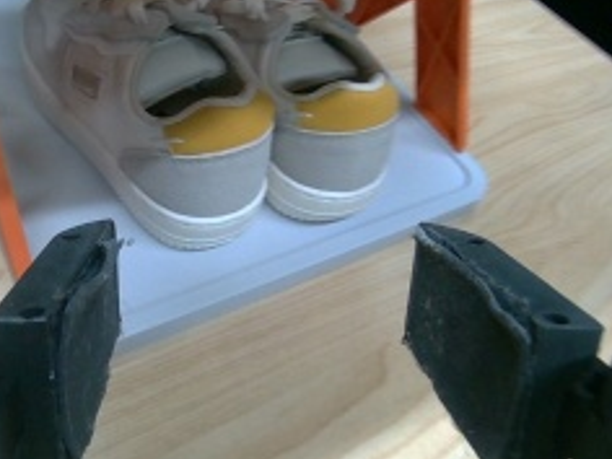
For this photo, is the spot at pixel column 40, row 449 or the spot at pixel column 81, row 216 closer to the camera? the spot at pixel column 40, row 449
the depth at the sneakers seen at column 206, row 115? approximately 196 millimeters
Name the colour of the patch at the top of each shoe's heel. Mustard yellow.
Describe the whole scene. A pair of lace-up sneakers sits with the heels facing the camera on a pale, flat shelf with orange supports. The shelf is on a light wood-grain surface. Two dark gripper jaws reach in from the left and right edges of the photo.
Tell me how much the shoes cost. Can't tell from the photo.
